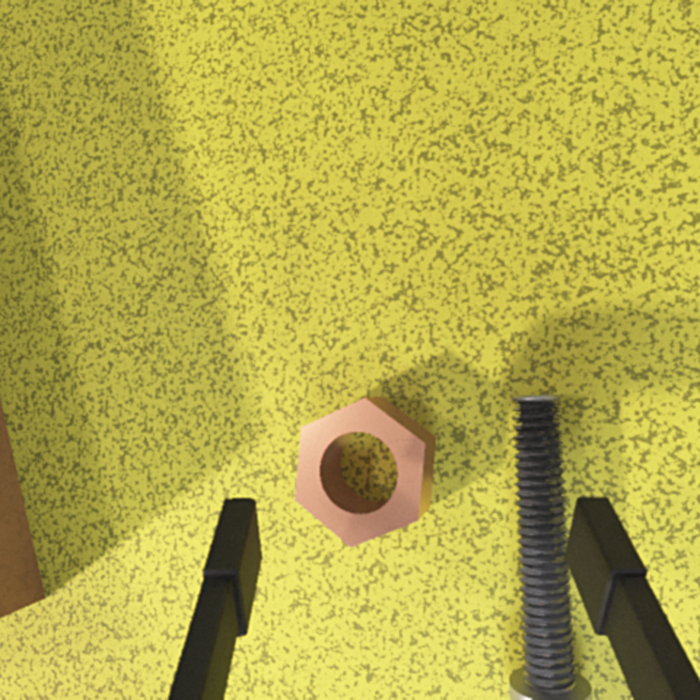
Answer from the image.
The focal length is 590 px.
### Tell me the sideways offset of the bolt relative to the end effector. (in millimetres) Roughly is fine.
31 millimeters right

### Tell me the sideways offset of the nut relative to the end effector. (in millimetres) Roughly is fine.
19 millimeters left

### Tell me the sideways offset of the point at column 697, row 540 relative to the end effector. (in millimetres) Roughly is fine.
68 millimeters right

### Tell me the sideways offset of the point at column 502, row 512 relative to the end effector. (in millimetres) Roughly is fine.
25 millimeters right

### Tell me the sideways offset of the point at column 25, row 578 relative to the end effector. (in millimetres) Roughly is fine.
116 millimeters left

